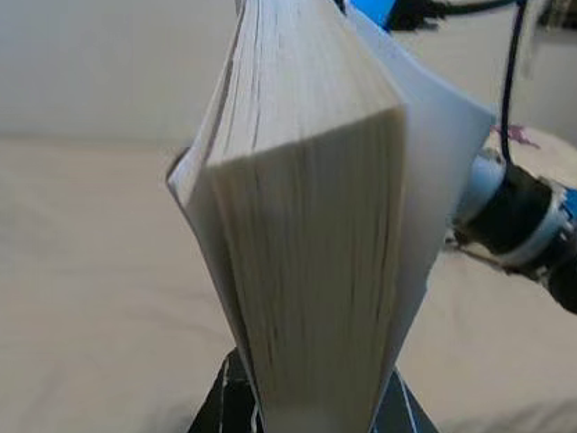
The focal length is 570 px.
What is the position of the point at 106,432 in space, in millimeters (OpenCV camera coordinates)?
(-171, 202, 497)

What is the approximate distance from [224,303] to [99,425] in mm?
510

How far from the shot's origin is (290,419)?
0.218 feet

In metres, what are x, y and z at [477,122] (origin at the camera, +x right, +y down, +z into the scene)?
(0.021, -0.011, 0.066)

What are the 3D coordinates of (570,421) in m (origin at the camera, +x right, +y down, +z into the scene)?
(0.337, 0.247, 0.676)

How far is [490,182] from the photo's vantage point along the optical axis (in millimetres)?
364

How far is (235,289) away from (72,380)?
0.559 metres

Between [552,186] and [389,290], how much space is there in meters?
0.351

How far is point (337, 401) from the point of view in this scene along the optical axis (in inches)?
2.61

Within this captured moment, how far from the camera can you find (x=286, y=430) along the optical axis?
0.067m

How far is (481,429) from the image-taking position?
612mm

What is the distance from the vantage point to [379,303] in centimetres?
6.2

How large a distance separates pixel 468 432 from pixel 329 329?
0.615 meters

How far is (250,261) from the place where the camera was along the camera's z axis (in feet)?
0.192

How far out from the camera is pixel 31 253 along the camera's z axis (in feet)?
2.459

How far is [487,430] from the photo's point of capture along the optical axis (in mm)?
617
